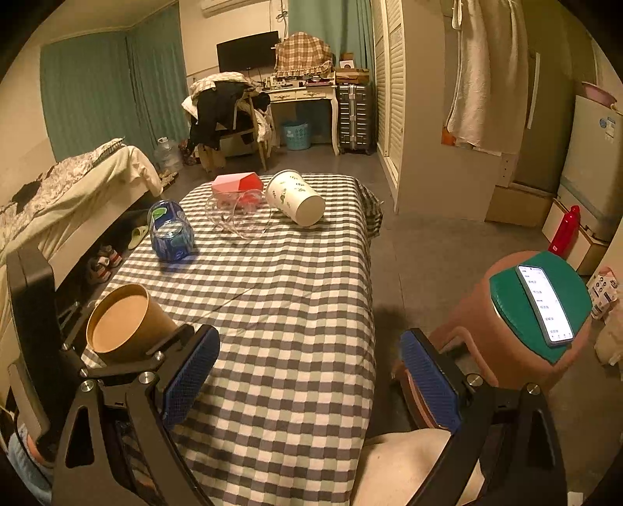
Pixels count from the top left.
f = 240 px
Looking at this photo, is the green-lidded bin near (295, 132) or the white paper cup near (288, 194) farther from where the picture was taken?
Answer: the green-lidded bin
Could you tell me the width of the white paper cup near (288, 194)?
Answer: about 0.2 ft
